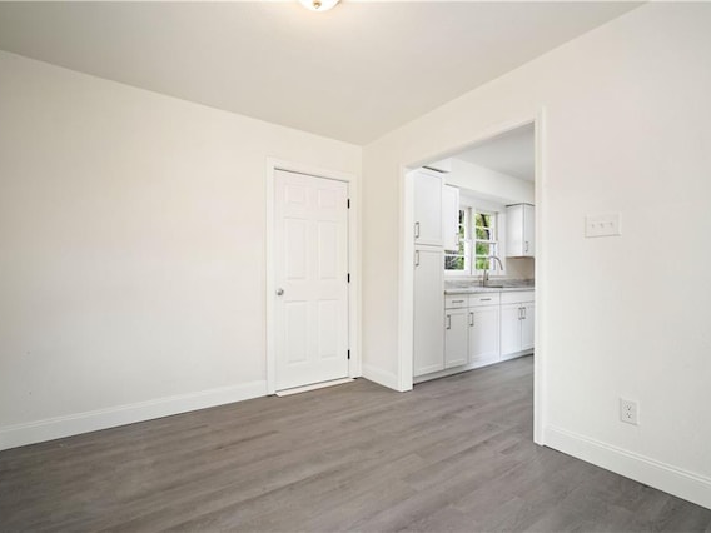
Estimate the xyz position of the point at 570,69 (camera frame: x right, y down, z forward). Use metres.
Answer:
(1.31, -1.20, 2.16)

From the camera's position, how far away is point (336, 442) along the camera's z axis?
2.38 metres

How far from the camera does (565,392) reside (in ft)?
7.18

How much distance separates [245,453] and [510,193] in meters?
4.82

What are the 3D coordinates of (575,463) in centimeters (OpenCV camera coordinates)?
(128, 115, 206)

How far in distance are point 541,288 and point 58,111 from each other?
11.3 feet

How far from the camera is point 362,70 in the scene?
8.22 feet

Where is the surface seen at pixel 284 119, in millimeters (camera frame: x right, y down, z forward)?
(-646, -1349, 3299)

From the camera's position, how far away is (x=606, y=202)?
201 cm

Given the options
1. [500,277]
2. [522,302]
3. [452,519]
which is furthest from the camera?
[500,277]

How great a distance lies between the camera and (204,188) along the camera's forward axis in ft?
9.94

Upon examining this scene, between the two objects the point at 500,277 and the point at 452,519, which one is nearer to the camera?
the point at 452,519

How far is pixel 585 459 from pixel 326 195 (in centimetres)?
299

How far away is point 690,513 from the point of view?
1615mm

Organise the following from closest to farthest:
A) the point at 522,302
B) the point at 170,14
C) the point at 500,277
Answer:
1. the point at 170,14
2. the point at 522,302
3. the point at 500,277

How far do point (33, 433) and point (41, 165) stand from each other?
177 centimetres

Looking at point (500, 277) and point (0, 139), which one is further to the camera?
point (500, 277)

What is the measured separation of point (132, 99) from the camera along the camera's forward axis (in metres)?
2.74

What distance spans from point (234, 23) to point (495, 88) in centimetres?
178

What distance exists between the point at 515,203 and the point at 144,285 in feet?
16.5

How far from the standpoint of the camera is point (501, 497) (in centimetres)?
177

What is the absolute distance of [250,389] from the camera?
322cm

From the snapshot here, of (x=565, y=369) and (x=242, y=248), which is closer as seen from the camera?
(x=565, y=369)
